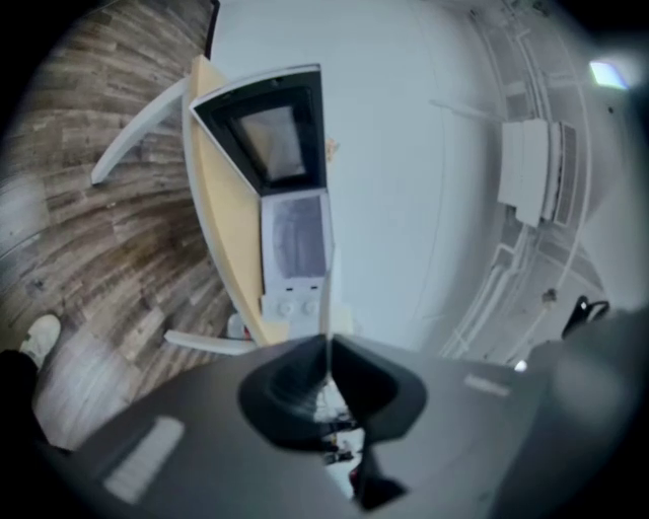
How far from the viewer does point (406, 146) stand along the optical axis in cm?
102.4

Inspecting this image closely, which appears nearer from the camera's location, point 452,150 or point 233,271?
point 233,271

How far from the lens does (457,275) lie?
1.612 meters

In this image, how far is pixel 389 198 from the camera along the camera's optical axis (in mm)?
1225

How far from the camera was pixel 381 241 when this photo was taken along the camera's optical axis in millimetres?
1404

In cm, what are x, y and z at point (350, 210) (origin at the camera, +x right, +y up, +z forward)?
(20.8, 41.7, 126.7)

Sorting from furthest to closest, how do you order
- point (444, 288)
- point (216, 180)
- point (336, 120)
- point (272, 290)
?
1. point (444, 288)
2. point (336, 120)
3. point (272, 290)
4. point (216, 180)

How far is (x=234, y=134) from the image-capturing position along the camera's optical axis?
24.2 centimetres

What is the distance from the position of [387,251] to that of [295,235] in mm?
1196

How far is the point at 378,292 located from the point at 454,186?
1384mm

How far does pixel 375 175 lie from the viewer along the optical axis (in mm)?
1140

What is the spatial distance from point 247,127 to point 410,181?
1.349 meters

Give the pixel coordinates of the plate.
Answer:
[328,290]

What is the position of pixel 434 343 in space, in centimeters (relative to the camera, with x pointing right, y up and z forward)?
(199.8, -155.6, 226.4)

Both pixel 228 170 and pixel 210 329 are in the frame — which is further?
pixel 210 329

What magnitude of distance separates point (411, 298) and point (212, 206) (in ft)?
6.741

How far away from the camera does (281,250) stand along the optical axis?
0.490m

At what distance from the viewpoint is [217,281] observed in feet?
3.716
